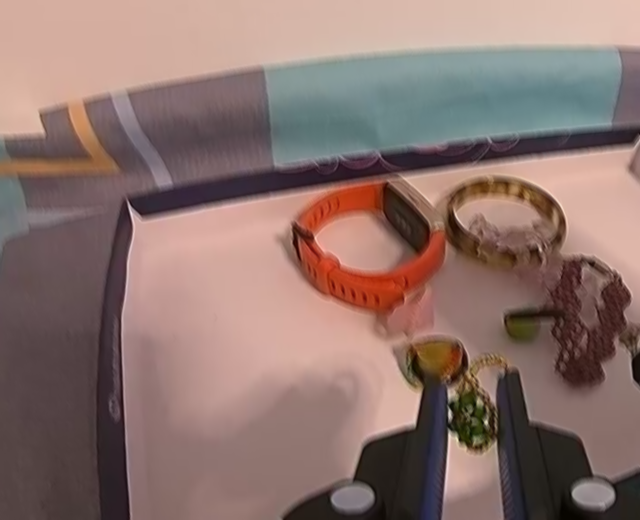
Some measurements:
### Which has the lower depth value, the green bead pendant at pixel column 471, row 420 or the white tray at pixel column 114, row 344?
the green bead pendant

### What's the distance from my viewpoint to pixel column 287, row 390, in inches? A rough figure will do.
8 inches

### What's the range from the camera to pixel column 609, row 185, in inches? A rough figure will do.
11 inches

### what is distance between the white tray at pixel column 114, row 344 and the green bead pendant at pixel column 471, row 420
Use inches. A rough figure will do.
5 inches

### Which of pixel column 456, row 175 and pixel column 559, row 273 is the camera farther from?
pixel column 456, row 175

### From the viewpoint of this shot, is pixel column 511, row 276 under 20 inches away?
yep

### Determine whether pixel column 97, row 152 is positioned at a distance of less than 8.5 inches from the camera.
nope

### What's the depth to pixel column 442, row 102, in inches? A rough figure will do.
13 inches

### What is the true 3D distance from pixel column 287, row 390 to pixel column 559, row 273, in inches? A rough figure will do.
5 inches

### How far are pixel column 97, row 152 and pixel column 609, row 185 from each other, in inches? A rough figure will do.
12 inches

